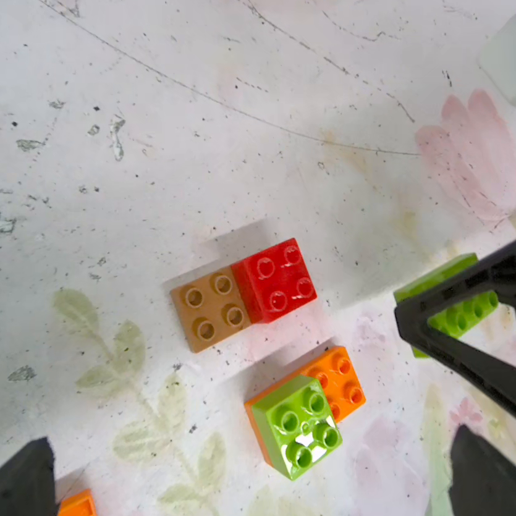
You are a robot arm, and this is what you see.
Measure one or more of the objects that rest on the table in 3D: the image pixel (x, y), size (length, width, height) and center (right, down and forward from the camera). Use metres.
red toy brick: [275, 281], [0.034, 0.031, 0.033], [0.005, 0.011, 0.219] m

